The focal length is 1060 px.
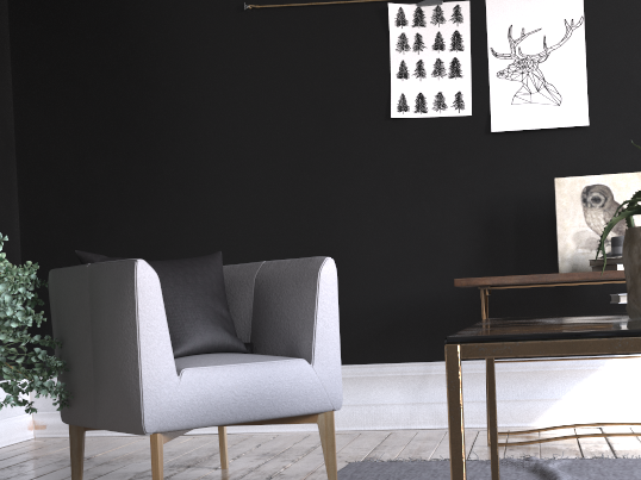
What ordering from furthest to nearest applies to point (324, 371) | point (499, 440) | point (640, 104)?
point (640, 104), point (499, 440), point (324, 371)

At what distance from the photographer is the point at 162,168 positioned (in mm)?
5502

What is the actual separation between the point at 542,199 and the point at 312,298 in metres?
1.87

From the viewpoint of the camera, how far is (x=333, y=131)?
5.34m

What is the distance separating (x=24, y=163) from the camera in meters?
5.66

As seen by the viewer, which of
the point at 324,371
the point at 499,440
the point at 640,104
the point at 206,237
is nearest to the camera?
the point at 324,371

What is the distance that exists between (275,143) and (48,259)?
1369 mm

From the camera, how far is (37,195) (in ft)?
18.5

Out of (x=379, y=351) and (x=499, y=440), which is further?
(x=379, y=351)

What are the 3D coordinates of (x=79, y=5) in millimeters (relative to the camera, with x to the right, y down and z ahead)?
(-1264, -1223, 5638)

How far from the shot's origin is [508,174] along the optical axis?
516cm

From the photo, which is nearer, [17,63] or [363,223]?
[363,223]

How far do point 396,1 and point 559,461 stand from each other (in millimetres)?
2523

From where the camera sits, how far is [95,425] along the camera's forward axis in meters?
3.49

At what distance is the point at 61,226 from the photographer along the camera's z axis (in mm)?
5600

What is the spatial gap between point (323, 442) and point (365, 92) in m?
2.22

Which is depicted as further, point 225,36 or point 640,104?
point 225,36

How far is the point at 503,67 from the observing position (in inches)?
204

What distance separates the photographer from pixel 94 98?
18.4 feet

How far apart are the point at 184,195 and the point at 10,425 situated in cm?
147

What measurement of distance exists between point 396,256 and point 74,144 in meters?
1.81

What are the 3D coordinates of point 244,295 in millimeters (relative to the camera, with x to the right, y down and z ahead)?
(-284, 210, 3951)

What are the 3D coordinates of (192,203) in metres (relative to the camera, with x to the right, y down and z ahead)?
(-0.66, -0.19, 5.46)
